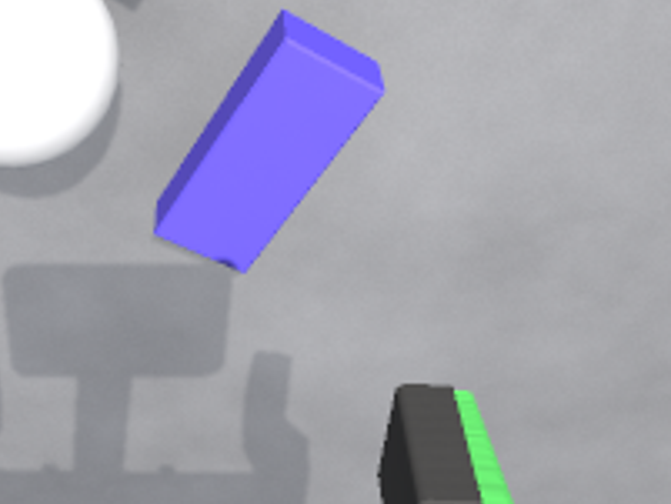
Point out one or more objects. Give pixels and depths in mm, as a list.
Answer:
- block [268,141]: 207 mm
- ball [5,55]: 161 mm

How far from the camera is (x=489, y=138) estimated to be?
0.230 metres

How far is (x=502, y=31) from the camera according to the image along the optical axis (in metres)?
0.213

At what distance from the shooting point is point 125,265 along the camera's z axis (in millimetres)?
244

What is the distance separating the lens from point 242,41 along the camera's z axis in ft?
0.681

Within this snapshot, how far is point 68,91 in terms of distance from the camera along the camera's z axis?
169mm

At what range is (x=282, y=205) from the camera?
0.717 feet
